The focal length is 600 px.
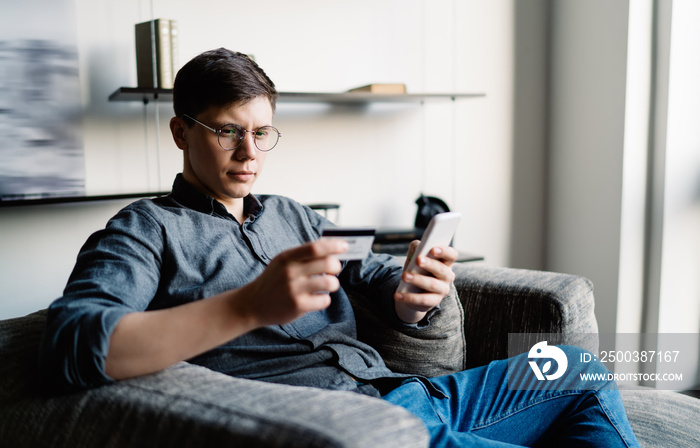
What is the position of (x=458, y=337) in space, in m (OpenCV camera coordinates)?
(0.27, 0.28, 1.49)

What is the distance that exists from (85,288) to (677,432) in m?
1.22

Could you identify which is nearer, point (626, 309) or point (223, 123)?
point (223, 123)

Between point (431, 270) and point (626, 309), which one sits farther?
point (626, 309)

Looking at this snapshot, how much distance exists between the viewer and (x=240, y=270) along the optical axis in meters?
1.25

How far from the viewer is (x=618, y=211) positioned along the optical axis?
8.43ft

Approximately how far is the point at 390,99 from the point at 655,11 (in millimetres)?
1162

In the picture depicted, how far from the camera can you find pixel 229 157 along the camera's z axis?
1272 mm

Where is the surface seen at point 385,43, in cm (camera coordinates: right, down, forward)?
(15, -77, 256)

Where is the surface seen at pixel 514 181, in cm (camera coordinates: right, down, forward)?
(81, -21, 296)

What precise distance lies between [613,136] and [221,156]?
194 cm

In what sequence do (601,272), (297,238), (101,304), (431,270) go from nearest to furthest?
(101,304)
(431,270)
(297,238)
(601,272)

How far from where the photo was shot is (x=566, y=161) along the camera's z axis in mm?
2902

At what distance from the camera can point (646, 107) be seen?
2.53 meters

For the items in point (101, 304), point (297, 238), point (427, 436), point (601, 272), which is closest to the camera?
point (427, 436)

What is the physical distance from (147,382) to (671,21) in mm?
2434

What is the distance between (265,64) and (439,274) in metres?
1.46

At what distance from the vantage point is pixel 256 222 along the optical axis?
4.53 feet

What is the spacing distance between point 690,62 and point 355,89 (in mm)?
1375

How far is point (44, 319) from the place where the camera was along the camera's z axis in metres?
1.20

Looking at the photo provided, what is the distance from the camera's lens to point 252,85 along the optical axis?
1.27m

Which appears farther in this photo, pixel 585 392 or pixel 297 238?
pixel 297 238

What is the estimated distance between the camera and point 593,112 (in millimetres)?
2701
